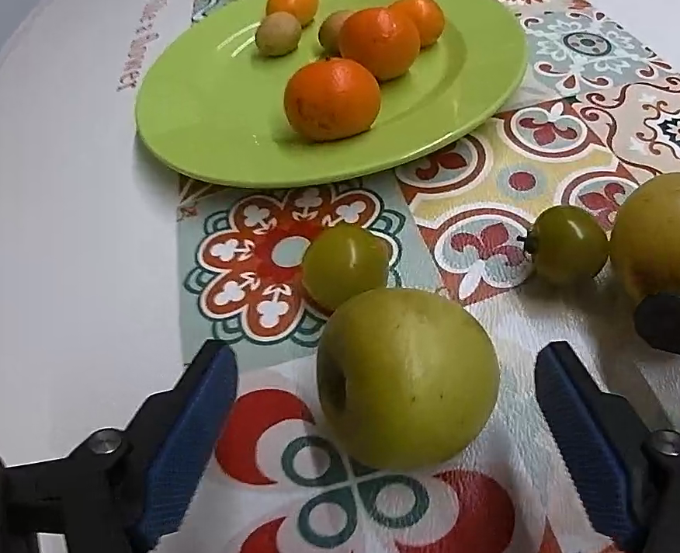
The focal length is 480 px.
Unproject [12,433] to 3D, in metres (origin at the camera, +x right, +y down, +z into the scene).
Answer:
(-0.138, 0.070, 0.159)

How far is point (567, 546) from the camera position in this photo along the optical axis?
0.360ft

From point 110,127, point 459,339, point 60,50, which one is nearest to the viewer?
point 459,339

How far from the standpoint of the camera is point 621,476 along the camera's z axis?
0.064m

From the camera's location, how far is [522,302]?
15.6cm

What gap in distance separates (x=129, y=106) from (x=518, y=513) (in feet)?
0.990

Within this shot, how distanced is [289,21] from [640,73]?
20.7 centimetres

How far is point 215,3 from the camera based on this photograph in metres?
0.350

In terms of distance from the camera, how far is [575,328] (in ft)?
0.480

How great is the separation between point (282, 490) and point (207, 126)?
6.86 inches

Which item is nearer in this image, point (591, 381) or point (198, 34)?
point (591, 381)

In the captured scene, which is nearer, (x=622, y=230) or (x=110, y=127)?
(x=622, y=230)

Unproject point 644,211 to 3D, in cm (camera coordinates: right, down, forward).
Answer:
(9.0, -1.7, 12.0)

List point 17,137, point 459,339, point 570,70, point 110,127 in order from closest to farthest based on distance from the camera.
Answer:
point 459,339, point 570,70, point 110,127, point 17,137

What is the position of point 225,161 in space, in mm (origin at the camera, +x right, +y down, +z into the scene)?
(-50, -48, 197)

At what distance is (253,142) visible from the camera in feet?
0.700

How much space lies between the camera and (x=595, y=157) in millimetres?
186

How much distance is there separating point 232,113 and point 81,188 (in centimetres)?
9.6

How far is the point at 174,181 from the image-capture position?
0.731 feet

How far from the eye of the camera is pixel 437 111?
19.5 centimetres

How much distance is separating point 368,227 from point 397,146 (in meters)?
0.034

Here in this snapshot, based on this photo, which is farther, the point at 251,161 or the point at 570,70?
the point at 570,70

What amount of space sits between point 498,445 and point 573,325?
4.8cm
